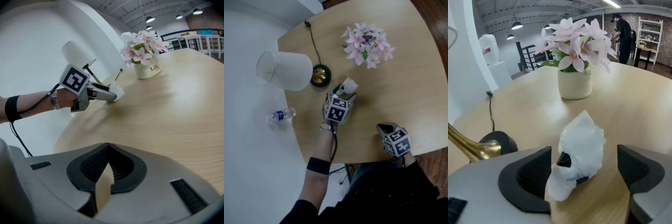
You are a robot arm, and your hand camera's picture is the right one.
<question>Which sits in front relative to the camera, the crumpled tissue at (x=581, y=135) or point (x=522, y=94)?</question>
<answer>crumpled tissue at (x=581, y=135)</answer>
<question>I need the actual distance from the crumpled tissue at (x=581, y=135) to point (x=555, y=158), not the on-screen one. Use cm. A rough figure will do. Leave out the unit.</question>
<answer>8</answer>
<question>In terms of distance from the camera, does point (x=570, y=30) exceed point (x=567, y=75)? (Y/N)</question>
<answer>N</answer>
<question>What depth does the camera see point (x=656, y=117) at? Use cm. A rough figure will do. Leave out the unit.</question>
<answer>12</answer>
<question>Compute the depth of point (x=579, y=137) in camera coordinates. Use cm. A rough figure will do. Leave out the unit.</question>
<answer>9</answer>
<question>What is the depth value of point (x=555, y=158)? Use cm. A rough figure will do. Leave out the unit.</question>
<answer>14</answer>
